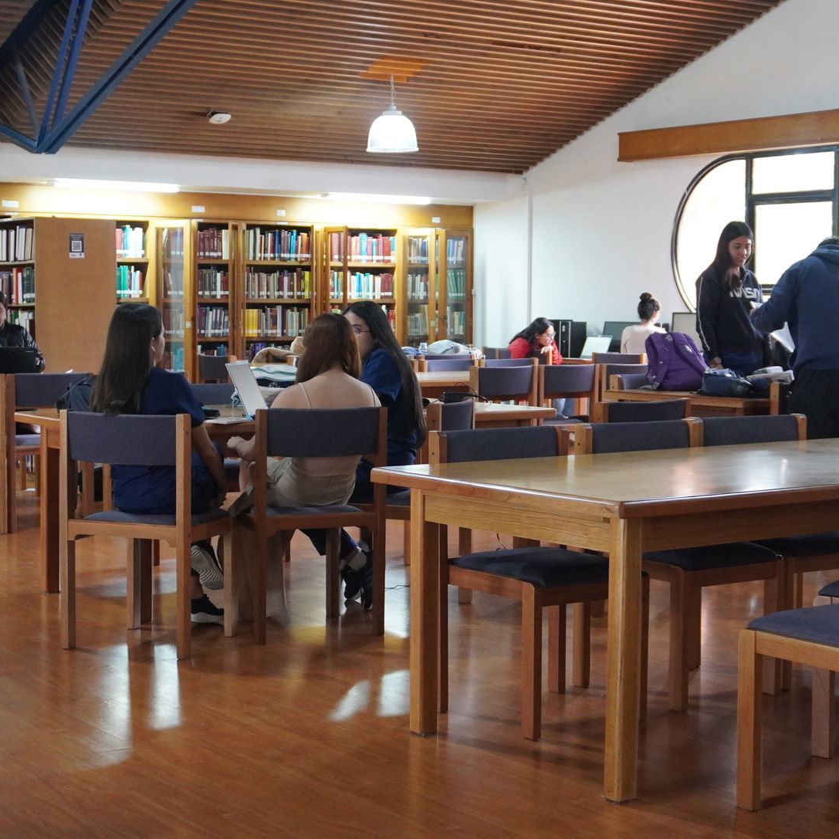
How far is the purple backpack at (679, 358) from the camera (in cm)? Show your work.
Edges: (647, 365), (707, 365)
Actual span ≈ 28.1 cm
Span in pixels = 707 − 647 = 60 px
Focal length ≈ 1410 px
Depth = focal length × actual span ÷ span in pixels = 1410 × 28.1 ÷ 60 = 660.4 cm
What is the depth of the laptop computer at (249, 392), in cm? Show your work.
Edges: (230, 362), (254, 416)
Actual span ≈ 20.6 cm
Span in pixels = √((254 − 230)² + (416 − 362)²) = 59 px
Depth = focal length × actual span ÷ span in pixels = 1410 × 20.6 ÷ 59 = 492.3 cm
